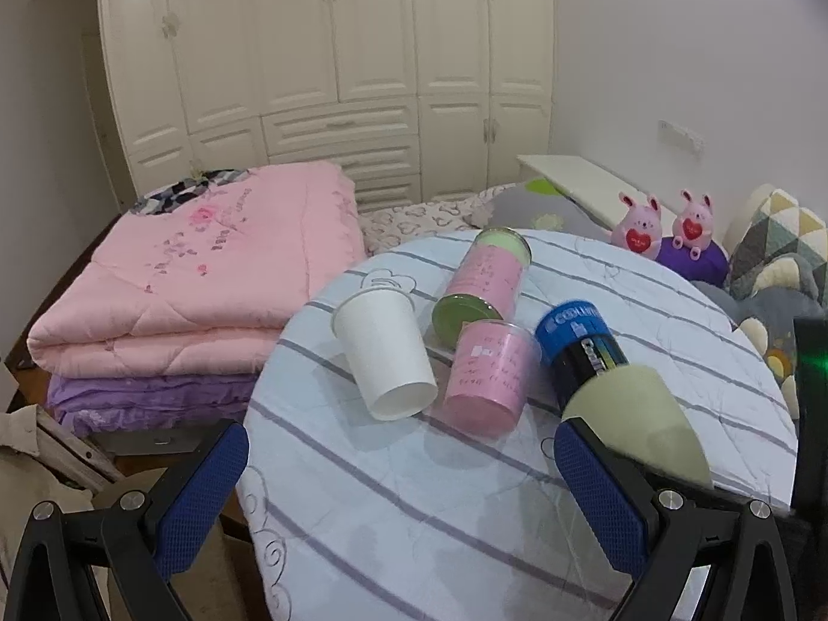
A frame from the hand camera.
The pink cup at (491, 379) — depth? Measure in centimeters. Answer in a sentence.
The pink cup at (491, 379) lies at roughly 23.8 cm from the camera.
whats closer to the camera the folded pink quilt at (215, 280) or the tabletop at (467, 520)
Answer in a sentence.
Of the folded pink quilt and the tabletop, the camera is closer to the tabletop.
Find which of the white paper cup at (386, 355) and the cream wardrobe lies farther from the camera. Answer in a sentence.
Between the white paper cup at (386, 355) and the cream wardrobe, the object deeper in the scene is the cream wardrobe.
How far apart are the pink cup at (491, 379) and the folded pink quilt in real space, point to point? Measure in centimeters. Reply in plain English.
Straight-line distance, the pink cup at (491, 379) to the folded pink quilt: 68.1 cm.
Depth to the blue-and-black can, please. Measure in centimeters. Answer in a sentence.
Along the camera's viewing axis, the blue-and-black can is 24.7 cm out.
